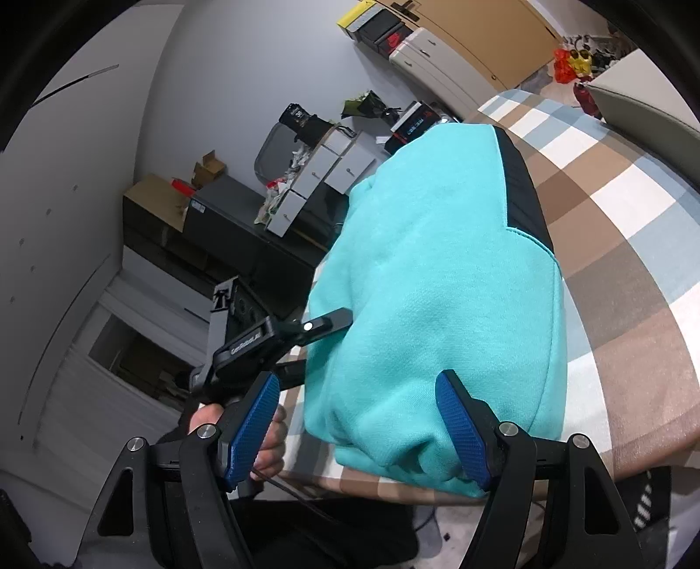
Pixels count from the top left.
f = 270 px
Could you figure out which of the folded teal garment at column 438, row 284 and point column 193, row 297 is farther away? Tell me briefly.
I'd go with point column 193, row 297.

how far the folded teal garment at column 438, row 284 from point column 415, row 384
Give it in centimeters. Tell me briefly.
I'd say 4.9 cm.

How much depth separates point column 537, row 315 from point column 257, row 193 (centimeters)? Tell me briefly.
My estimate is 213.0 cm.

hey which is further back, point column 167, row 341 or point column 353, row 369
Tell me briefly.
The farther one is point column 167, row 341.

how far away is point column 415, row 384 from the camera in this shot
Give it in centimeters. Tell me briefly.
I'd estimate 12.3 cm.

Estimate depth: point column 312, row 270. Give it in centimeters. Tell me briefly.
Depth: 222.7 cm.

